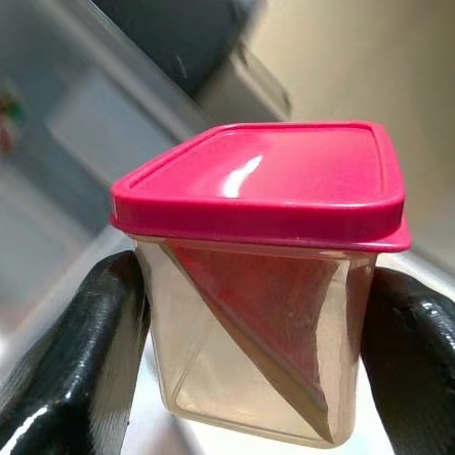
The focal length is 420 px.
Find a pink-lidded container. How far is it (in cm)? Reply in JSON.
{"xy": [258, 222], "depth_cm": 7.4}
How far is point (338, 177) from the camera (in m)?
0.087
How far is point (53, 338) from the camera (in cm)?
6.5
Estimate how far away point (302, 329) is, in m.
0.089
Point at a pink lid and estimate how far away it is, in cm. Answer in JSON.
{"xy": [306, 184], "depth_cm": 8.4}
